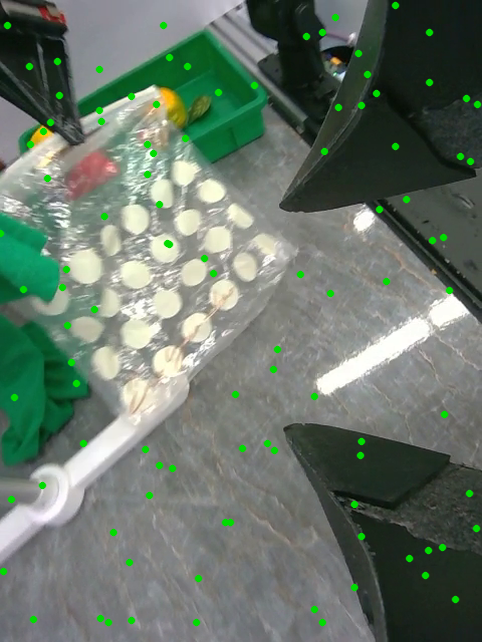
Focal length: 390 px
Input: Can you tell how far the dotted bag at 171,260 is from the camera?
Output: The dotted bag at 171,260 appears at a camera distance of 38.8 cm.
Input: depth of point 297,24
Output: From the look of it, point 297,24 is 49.3 cm from the camera.
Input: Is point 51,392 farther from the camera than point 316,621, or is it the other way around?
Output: In this photo, of point 51,392 and point 316,621, the more distant one is point 51,392.
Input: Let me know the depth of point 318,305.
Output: From the viewpoint of this photo, point 318,305 is 44.2 cm away.
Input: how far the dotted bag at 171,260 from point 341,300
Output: Going straight from the dotted bag at 171,260 to point 341,300 covers 19.1 cm.
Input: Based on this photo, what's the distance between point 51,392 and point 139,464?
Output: Straight-line distance, point 51,392 to point 139,464: 13.6 cm.
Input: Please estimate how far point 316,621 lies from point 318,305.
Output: The distance from point 316,621 to point 318,305 is 29.1 cm.
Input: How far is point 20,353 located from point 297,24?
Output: Straight-line distance, point 20,353 to point 297,24: 50.7 cm.
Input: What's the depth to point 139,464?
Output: From the lens, point 139,464 is about 41.8 cm away.
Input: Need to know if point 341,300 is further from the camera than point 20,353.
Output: Yes.
